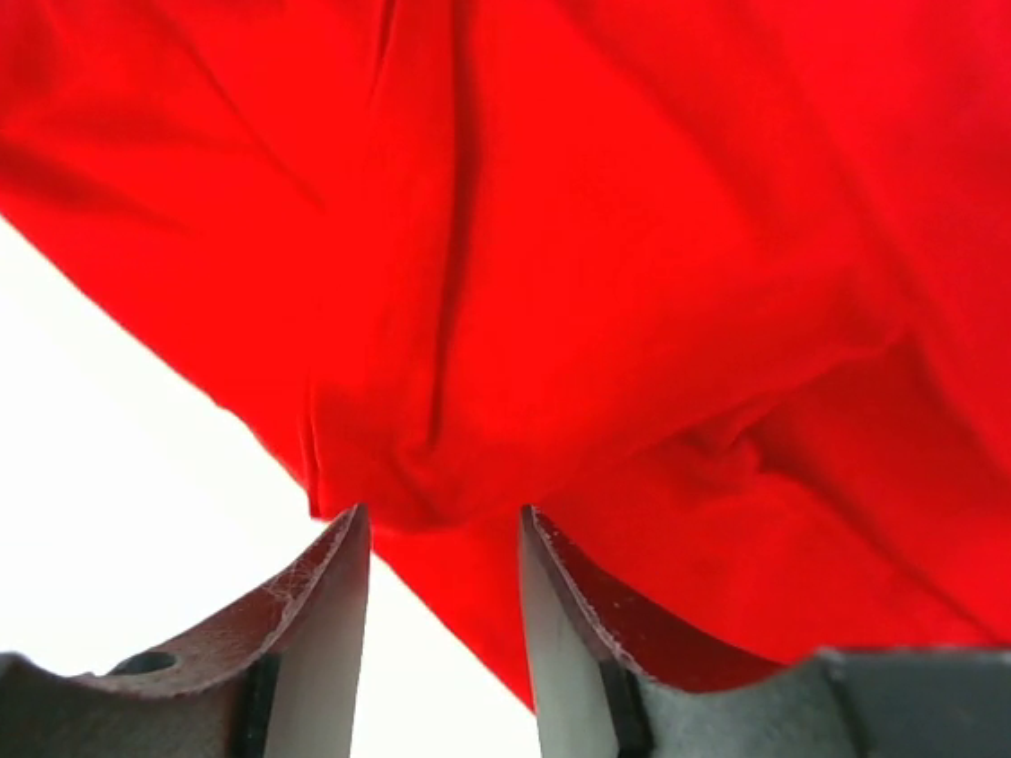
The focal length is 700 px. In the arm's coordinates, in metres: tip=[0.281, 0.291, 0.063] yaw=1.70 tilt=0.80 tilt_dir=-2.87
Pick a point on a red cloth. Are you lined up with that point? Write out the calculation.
Red cloth: pixel (667, 273)
Going straight down, the gripper lands at: (463, 500)
Error right in the image ≈ 0.052 m
Error up in the image ≈ 0.058 m
Image right, in the arm's axes = (cos(yaw), sin(yaw)) = (cos(1.70), sin(1.70)) = (-0.129, 0.992)
Image up, in the arm's axes = (-sin(yaw), cos(yaw)) = (-0.992, -0.129)
Move = error right · image right + error up · image up = 0.052 · (-0.129, 0.992) + 0.058 · (-0.992, -0.129) = (-0.064, 0.044) m
Target = tip + move = (0.281, 0.291) + (-0.064, 0.044) = (0.217, 0.335) m
Distance to move = √((-0.064)² + 0.044²) = 0.078 m
Lined up (within 0.02 m)? 0.078 ≥ 0.02, so no
